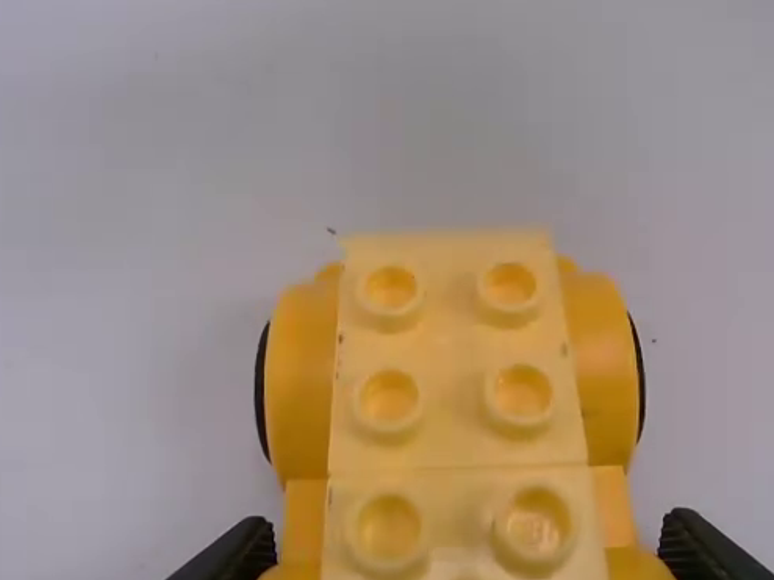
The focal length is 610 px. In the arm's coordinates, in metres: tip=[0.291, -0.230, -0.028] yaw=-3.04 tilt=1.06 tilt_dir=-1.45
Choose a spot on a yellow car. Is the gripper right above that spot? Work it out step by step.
Yellow car: pixel (455, 400)
Spot straight below the gripper: (468, 549)
Offset right in the image: about 0.000 m
Offset up in the image: about 0.010 m
Image right, in the arm's axes = (cos(yaw), sin(yaw)) = (cos(-3.04), sin(-3.04)) = (-0.995, -0.101)
Image up, in the arm's axes = (-sin(yaw), cos(yaw)) = (0.101, -0.995)
Move = offset right * image right + offset up * image up = 0.000 * (-0.995, -0.101) + 0.010 * (0.101, -0.995) = (0.001, -0.010) m
Target = tip + move = (0.291, -0.230) + (0.001, -0.010) = (0.292, -0.240) m
Distance to move = sqrt(0.001^2 + (-0.010)^2) = 0.010 m
Lined up (within 0.02 m)? 0.010 < 0.02, so yes
